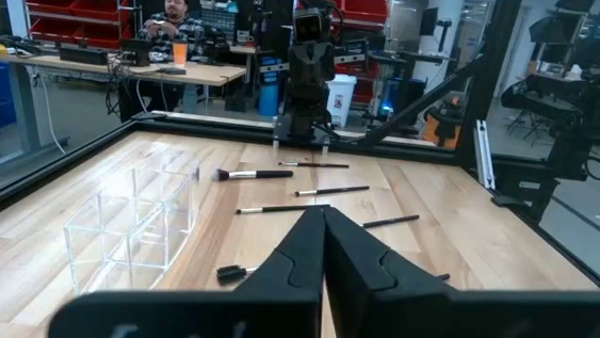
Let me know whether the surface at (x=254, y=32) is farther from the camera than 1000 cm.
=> No.
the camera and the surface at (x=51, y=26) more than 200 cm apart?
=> Yes.
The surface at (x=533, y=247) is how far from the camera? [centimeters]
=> 48
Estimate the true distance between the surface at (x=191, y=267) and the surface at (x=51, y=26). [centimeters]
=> 446
